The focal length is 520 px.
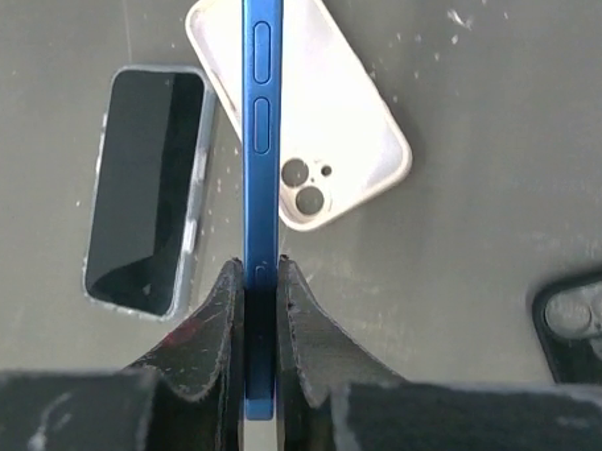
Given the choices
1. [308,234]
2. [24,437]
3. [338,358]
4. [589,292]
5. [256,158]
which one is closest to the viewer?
[24,437]

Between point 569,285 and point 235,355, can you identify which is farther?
point 569,285

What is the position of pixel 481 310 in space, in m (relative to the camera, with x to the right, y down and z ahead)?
(0.085, 0.040, 0.250)

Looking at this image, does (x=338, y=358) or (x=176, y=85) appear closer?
(x=338, y=358)

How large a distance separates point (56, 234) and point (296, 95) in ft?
0.626

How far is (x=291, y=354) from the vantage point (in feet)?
0.275

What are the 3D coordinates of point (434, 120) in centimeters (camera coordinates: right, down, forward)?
(6.7, -5.3, 25.9)

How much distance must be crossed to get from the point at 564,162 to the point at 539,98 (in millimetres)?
32

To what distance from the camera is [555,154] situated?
9.47 inches

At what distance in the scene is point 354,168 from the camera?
0.272m

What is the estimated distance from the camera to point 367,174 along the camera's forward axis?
0.270 m

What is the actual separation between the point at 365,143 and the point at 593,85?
107 millimetres

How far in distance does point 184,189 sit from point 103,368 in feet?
0.425

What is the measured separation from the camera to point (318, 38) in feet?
0.922

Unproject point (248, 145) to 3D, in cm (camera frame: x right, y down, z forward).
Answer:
(-1.1, -1.6, 10.4)

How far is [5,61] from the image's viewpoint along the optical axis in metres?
0.367

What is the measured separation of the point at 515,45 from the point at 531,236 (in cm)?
9.2

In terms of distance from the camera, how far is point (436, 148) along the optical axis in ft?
0.849

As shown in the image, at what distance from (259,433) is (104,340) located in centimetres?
24.6

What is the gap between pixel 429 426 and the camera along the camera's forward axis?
0.033 metres

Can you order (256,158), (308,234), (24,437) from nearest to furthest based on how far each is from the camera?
(24,437), (256,158), (308,234)

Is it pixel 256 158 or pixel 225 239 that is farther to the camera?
pixel 225 239

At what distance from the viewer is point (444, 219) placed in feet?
0.843
